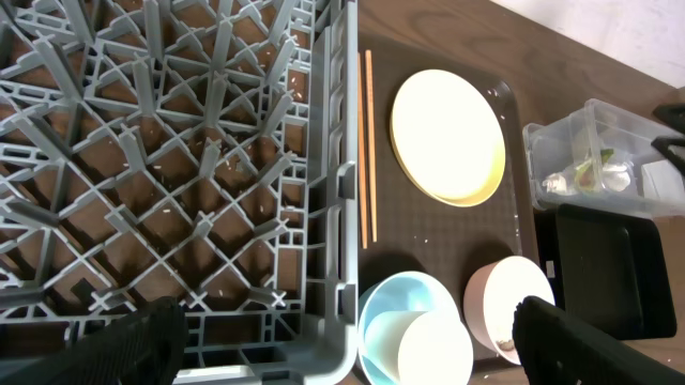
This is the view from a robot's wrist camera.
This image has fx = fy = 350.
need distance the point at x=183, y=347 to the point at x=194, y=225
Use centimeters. 22.3
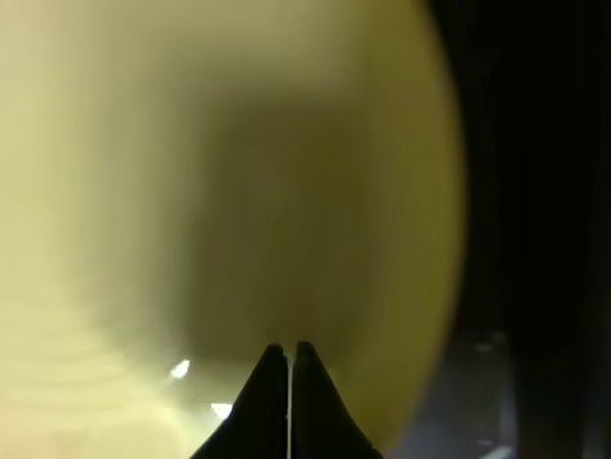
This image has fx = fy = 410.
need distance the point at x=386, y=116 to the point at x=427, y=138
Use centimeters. 1.1
